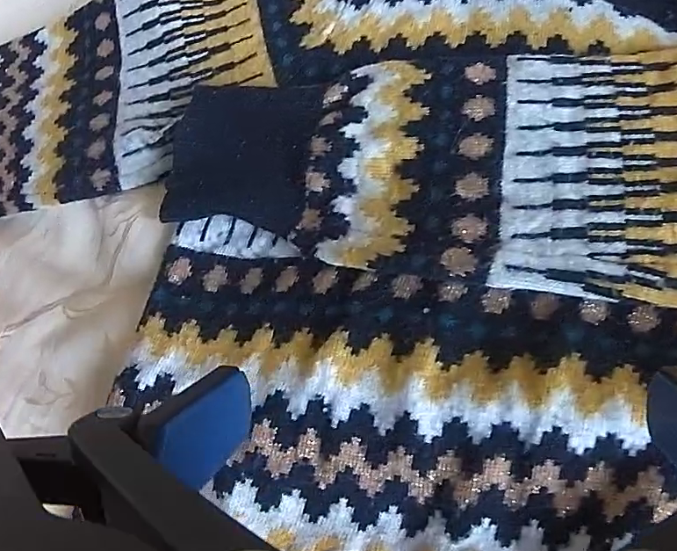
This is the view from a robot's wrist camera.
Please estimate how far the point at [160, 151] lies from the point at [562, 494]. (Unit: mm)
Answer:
around 224 mm
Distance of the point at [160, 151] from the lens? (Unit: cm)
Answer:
around 29.5 cm
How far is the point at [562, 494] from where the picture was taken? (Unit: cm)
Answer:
around 18.5 cm
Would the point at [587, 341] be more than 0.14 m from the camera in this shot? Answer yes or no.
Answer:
yes
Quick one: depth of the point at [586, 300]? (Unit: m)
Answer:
around 0.204 m
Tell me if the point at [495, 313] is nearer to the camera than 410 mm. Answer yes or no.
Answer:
yes
